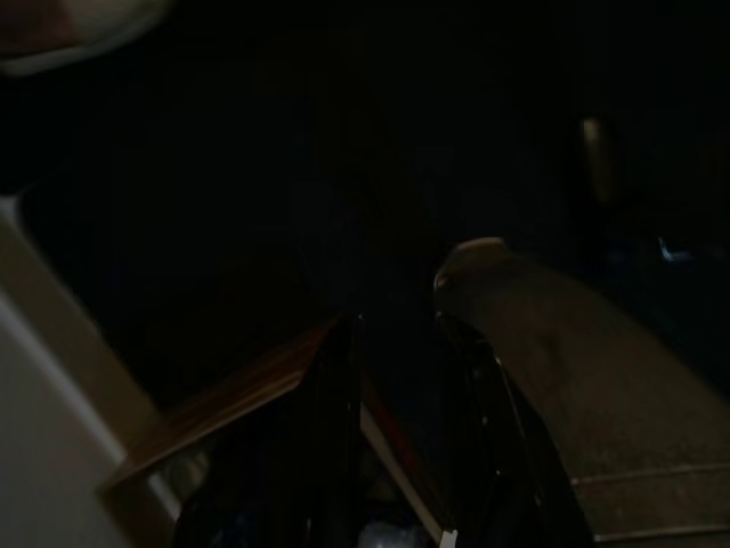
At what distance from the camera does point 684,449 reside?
100mm

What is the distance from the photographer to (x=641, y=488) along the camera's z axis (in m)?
0.095

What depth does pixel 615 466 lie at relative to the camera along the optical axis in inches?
3.93

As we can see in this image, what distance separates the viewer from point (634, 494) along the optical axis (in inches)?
3.69
